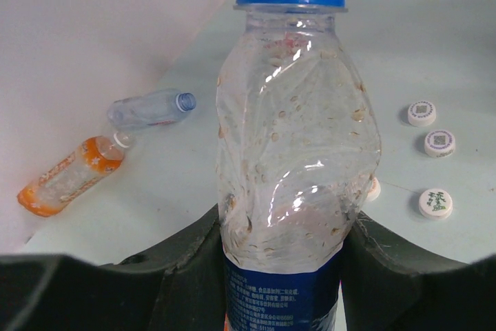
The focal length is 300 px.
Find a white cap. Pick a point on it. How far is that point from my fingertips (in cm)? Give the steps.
Where the fingertips would meet: pixel (287, 201), depth ≈ 14.9 cm
White cap: pixel (439, 141), depth ≈ 31.0 cm
Forward = object depth − fingertip depth = 31.0 − 14.9 = 16.1 cm
Right of the fingertips ≈ 15.7 cm
Down from the fingertips ≈ -4.4 cm
Straight-line distance = √(forward² + right² + down²) = √(16.1² + 15.7² + (-4.4)²) = 22.9 cm
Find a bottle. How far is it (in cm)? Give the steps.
Location: (94, 160)
Edge pixels: (27, 209), (127, 134)
Span in pixels = √((127 − 27)² + (209 − 134)²) = 125 px
Real span ≈ 20.7 cm
Depth = focal length × real span / span in pixels = 300 × 20.7 / 125 = 49.7 cm
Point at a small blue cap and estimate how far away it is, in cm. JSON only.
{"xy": [186, 99], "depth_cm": 49.7}
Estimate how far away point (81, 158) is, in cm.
48.4
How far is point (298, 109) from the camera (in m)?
0.085
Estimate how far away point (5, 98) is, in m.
0.470
